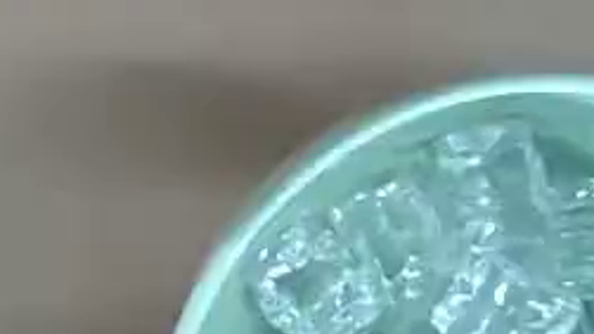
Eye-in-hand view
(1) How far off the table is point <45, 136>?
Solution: Its height is 0 mm.
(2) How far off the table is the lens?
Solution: The camera is at 235 mm.
